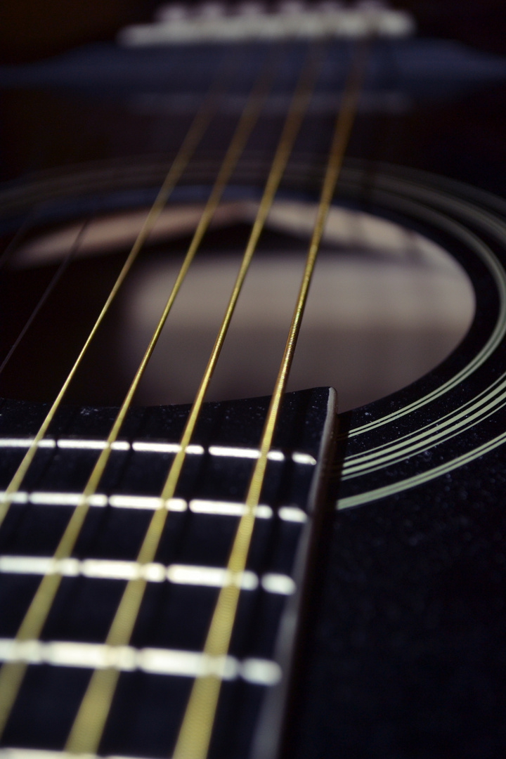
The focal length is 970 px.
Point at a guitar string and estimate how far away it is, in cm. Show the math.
Pixel: (150, 541)
Opposite edges: (81, 748), (315, 53)
Size in pixels = √((315 − 81)² + (748 − 53)²) = 733 px
Actual size ≈ 12.0 cm
Distance = focal length × actual size ÷ size in pixels = 970 × 12.0 ÷ 733 = 15.9 cm
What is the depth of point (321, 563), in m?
0.156
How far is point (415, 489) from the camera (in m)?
0.168
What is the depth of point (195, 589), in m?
0.153
